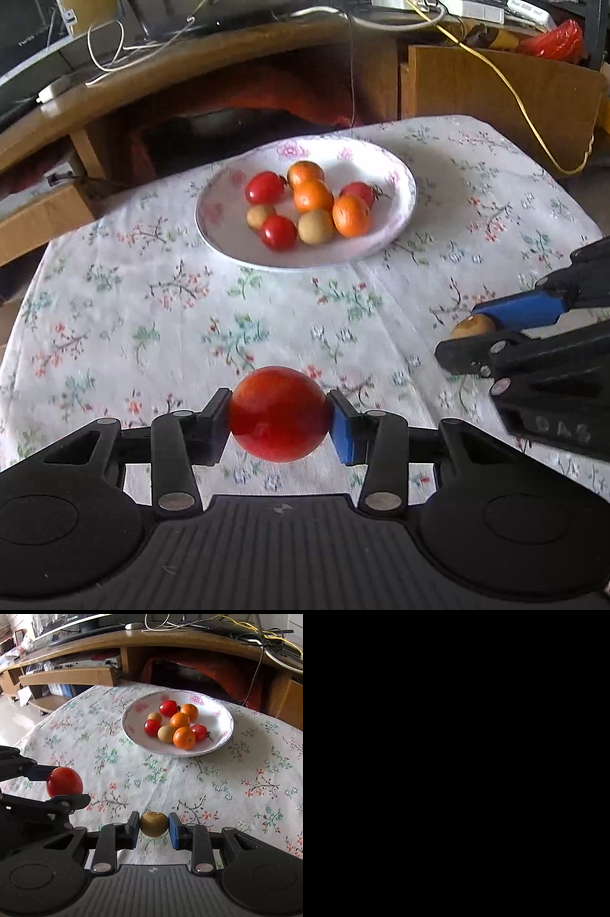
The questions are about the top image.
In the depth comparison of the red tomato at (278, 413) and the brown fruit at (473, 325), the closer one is the red tomato.
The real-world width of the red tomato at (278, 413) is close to 3.9 cm.
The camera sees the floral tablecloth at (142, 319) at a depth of 25.9 cm.
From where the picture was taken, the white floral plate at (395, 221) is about 24.7 cm away.
